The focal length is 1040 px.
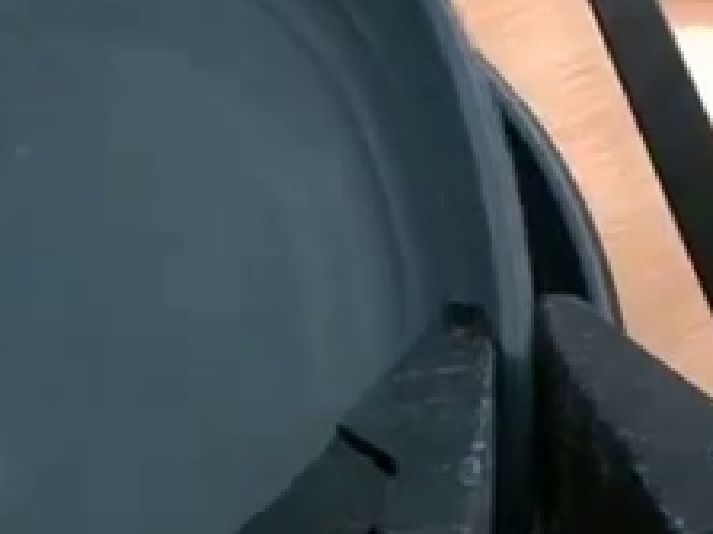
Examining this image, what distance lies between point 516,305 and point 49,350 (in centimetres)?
8.8

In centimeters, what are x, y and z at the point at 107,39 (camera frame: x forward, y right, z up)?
(15.9, -3.8, 3.5)

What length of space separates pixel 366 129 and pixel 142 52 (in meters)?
0.043

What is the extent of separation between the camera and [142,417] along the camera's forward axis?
0.153m

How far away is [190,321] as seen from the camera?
149 mm

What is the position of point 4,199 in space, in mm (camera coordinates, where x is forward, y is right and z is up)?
(170, -56, 11)

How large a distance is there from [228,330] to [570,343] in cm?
6.5

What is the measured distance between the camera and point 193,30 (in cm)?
15.0

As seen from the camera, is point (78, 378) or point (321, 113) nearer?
point (321, 113)

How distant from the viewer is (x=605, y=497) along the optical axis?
0.249ft

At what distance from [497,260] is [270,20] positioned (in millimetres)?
56

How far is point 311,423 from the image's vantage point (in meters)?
0.138

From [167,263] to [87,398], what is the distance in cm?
2.4

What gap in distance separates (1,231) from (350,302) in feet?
0.219

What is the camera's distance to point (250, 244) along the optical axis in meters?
0.145

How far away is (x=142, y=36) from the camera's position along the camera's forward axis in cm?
15.5

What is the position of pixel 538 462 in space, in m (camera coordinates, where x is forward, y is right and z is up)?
(0.096, 0.017, -0.018)

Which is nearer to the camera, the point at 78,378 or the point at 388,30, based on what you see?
the point at 388,30

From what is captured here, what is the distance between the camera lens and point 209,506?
145mm

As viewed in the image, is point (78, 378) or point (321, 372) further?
point (78, 378)

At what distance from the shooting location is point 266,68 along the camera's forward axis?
143 mm
